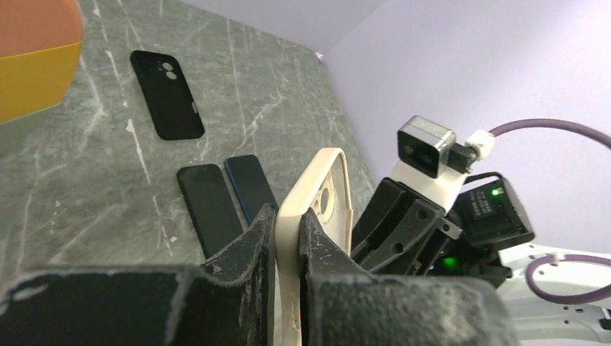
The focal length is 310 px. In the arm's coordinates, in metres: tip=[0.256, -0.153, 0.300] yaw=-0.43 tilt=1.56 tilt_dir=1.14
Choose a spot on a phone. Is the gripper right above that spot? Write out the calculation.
Phone: pixel (171, 102)
Spot straight below the gripper: (106, 318)
Offset right in the picture ≈ -0.028 m (measured parallel to the ground, though from here the point appears right of the landing spot)
Offset up in the picture ≈ 0.303 m
Picture right, in the arm's axes = (cos(yaw), sin(yaw)) = (cos(-0.43), sin(-0.43)) = (0.909, -0.417)
Picture up, in the arm's axes = (-sin(yaw), cos(yaw)) = (0.417, 0.909)
Move = offset right * picture right + offset up * picture up = -0.028 * (0.909, -0.417) + 0.303 * (0.417, 0.909) = (0.101, 0.287) m
New position = tip + move = (0.256, -0.153) + (0.101, 0.287) = (0.357, 0.134) m
Length of the move = sqrt(0.101^2 + 0.287^2) = 0.304 m
Lined up (within 0.02 m)? 0.304 >= 0.02, so no
